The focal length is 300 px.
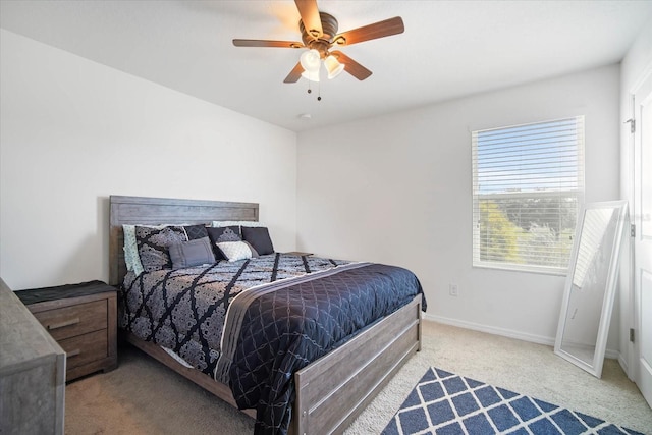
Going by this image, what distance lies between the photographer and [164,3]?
186 cm

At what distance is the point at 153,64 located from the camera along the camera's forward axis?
262 cm

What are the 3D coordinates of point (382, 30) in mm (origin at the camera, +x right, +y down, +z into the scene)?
(324, -1075, 1725)

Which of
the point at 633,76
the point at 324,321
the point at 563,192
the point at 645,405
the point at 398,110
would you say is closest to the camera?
the point at 324,321

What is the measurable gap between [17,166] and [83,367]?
1551mm

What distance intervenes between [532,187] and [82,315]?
155 inches

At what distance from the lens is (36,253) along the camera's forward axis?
2.31 metres

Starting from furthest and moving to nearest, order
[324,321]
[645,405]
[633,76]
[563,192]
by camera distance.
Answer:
1. [563,192]
2. [633,76]
3. [645,405]
4. [324,321]

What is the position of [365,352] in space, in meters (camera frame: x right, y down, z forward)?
(0.24, 0.83, 1.85)

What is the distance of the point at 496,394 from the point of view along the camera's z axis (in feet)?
6.58

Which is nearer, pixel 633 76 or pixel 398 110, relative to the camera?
pixel 633 76

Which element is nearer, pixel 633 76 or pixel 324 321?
pixel 324 321

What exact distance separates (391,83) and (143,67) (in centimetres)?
228

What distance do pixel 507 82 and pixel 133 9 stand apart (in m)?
3.11

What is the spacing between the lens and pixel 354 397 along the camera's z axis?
175 centimetres

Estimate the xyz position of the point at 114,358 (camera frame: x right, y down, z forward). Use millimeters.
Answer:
(-1624, 1080, 2311)

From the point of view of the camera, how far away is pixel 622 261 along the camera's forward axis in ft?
7.76

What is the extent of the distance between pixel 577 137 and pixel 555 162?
264 millimetres

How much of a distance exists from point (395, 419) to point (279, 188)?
10.8 feet

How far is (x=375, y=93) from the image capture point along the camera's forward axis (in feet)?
10.4

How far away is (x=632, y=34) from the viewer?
6.94ft

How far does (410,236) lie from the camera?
11.8 feet

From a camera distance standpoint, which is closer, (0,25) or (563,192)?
(0,25)
